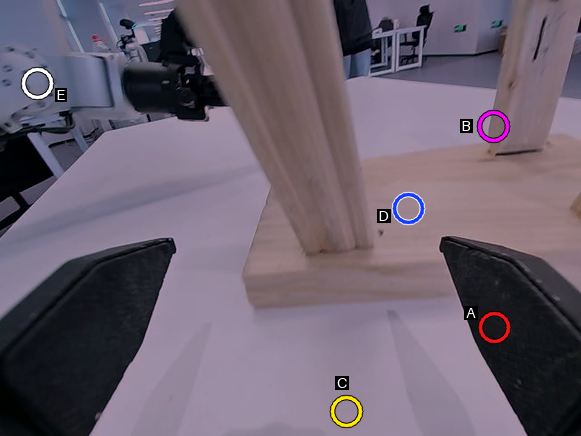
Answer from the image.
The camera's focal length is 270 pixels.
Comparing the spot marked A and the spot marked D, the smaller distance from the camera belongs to the spot marked A.
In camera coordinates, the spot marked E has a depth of 24 cm.
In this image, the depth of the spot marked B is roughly 21 cm.
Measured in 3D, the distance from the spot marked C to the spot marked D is 12 cm.
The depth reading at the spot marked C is 11 cm.
